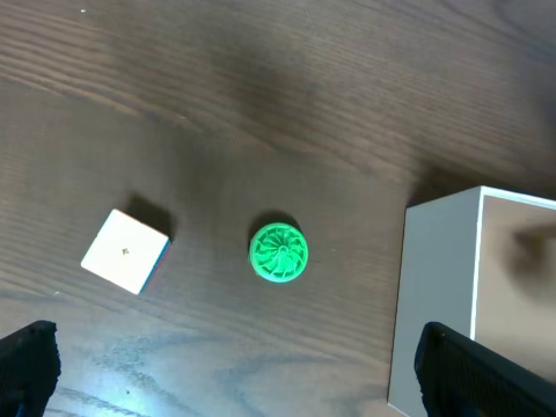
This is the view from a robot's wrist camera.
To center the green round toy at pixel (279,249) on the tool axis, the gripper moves 42 mm to the right and 104 mm down.
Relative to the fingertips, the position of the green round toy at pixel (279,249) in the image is higher.
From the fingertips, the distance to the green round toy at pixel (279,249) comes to 236 mm.
